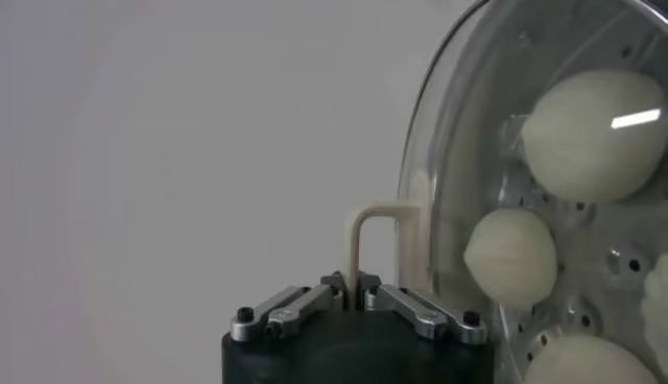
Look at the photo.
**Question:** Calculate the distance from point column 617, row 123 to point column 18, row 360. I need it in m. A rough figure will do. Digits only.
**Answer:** 0.75

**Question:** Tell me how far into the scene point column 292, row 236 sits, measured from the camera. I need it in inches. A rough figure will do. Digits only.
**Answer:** 21

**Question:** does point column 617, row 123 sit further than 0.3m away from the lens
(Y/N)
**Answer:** N

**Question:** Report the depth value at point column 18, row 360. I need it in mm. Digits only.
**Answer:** 502

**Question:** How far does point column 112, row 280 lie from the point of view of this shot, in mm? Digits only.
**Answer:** 516

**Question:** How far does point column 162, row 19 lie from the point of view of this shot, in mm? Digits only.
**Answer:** 508

